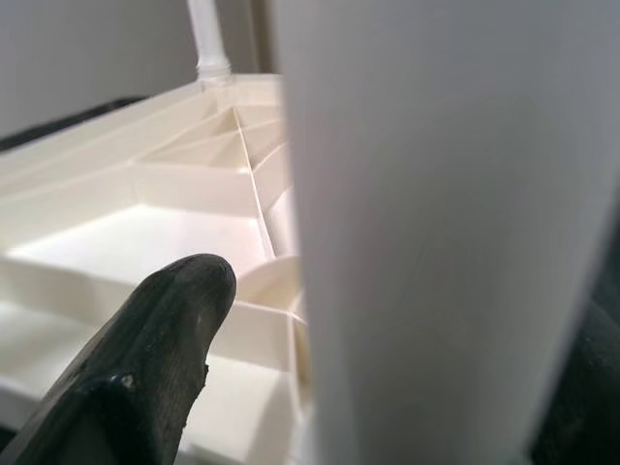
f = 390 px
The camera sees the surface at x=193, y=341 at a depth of 7.5 cm.
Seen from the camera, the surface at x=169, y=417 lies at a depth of 6.6 cm.
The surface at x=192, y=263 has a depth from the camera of 8.2 cm.
